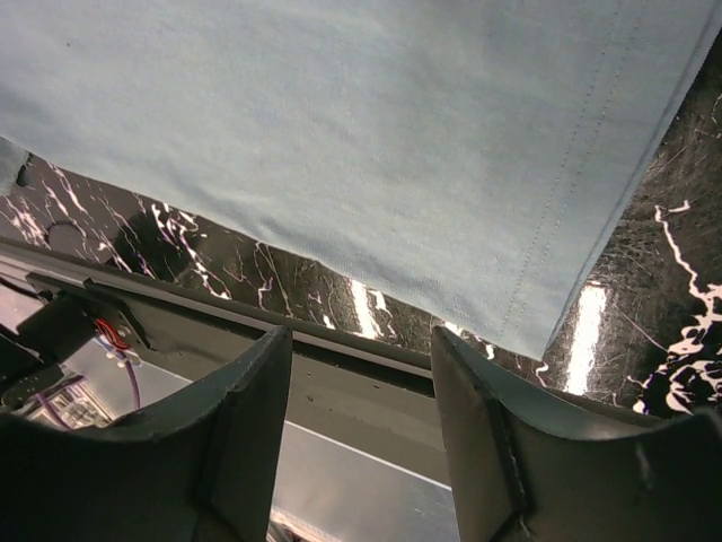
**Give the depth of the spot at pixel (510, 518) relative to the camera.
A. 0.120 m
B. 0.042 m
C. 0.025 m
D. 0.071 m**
D

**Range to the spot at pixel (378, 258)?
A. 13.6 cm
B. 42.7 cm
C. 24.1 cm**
C

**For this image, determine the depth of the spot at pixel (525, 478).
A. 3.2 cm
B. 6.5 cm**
B

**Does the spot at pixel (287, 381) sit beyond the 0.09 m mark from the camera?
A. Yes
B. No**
A

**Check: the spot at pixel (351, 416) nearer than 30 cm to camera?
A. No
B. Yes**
A

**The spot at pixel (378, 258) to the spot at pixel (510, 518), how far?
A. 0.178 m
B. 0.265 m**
A

